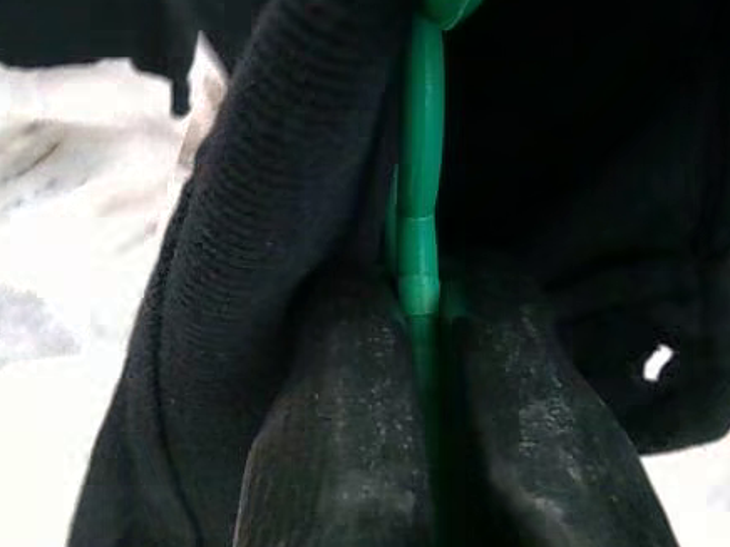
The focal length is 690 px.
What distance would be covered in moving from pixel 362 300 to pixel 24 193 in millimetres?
1075

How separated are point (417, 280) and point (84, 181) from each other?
1.066 metres

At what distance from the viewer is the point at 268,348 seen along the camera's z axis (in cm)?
9.0

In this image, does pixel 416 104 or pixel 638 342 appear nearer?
pixel 416 104

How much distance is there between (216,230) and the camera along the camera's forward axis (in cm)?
7.8

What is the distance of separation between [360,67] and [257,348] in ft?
0.130

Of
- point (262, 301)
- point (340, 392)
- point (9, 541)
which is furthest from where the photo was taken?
point (9, 541)

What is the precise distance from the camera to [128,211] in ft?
3.375

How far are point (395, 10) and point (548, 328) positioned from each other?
0.119 ft

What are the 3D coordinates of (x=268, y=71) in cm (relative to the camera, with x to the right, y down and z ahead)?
(-1.0, -2.1, 6.8)

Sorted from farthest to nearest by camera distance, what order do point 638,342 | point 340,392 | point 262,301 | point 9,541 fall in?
1. point 9,541
2. point 638,342
3. point 262,301
4. point 340,392

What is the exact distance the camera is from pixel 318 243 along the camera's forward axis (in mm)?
82

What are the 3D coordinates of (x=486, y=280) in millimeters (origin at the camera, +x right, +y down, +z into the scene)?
(14, 1, 80)

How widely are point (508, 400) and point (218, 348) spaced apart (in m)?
0.042

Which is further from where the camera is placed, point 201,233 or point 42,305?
point 42,305

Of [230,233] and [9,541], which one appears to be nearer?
[230,233]

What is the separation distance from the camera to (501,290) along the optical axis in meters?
0.078

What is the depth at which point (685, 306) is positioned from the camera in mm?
105

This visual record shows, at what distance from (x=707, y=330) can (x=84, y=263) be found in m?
0.981

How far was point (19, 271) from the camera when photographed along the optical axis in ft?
3.124

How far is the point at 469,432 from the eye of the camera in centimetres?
6.2

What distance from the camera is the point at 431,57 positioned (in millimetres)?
75

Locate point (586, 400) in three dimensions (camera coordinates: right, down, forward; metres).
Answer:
(0.020, 0.012, 0.063)
